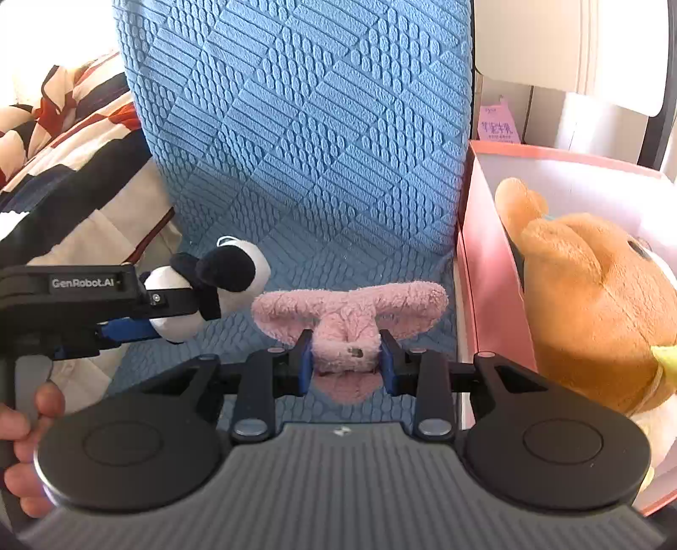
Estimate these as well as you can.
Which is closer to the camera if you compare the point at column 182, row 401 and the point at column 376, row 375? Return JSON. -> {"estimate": "point at column 182, row 401"}
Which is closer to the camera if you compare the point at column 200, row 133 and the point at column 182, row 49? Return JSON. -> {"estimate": "point at column 182, row 49"}
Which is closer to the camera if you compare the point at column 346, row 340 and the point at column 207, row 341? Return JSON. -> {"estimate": "point at column 346, row 340"}
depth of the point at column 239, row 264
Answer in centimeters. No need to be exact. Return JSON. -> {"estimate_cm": 19}
